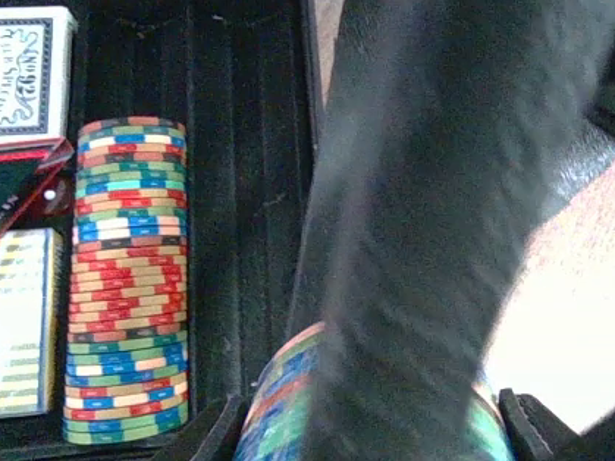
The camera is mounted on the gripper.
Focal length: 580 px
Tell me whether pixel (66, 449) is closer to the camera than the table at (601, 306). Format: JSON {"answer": true}
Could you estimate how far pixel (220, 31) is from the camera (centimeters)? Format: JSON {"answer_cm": 27.1}
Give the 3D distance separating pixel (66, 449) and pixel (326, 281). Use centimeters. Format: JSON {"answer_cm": 12.8}
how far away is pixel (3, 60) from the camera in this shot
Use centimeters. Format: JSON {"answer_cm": 24.4}
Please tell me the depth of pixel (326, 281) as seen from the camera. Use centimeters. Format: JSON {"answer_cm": 11.3}
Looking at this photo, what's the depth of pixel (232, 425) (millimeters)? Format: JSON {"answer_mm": 84}
